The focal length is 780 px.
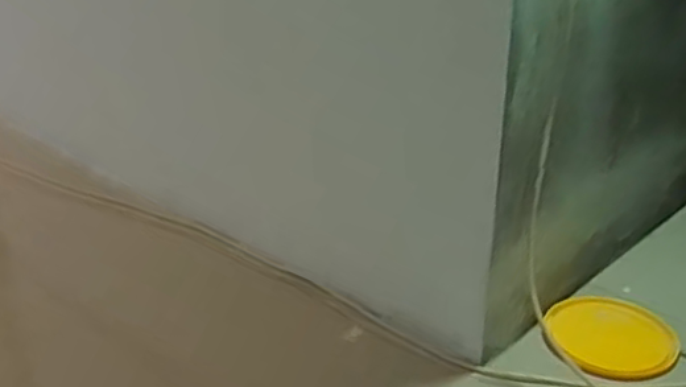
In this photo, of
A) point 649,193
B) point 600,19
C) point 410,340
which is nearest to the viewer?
point 600,19

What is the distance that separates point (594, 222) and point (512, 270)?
0.272 m

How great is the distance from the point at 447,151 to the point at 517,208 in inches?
9.73

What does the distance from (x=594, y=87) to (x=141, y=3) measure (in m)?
1.459

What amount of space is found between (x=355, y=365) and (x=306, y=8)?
123.5cm

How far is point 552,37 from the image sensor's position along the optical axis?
99.0cm

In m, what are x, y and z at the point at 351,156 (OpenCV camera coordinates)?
(0.016, -0.067, 1.429)

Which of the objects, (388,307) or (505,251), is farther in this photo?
(388,307)

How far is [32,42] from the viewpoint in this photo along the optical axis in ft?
7.423

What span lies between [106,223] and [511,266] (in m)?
1.554

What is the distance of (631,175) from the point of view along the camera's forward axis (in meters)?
1.332

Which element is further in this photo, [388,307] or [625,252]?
[625,252]

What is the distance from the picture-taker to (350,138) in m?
1.432

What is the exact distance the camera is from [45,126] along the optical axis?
7.678 ft

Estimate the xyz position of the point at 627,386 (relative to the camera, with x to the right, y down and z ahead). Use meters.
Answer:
(0.385, 0.261, 1.056)

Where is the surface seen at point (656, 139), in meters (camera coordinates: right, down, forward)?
(0.554, -0.095, 1.381)

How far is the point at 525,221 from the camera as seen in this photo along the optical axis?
41.91 inches

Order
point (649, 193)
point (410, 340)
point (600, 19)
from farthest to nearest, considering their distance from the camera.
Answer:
point (649, 193) > point (410, 340) > point (600, 19)

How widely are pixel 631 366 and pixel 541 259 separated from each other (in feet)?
0.645

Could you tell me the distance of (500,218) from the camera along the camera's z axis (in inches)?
41.28

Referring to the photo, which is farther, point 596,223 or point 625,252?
point 625,252

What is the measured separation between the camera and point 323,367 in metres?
1.158

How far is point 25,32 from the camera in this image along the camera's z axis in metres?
2.269
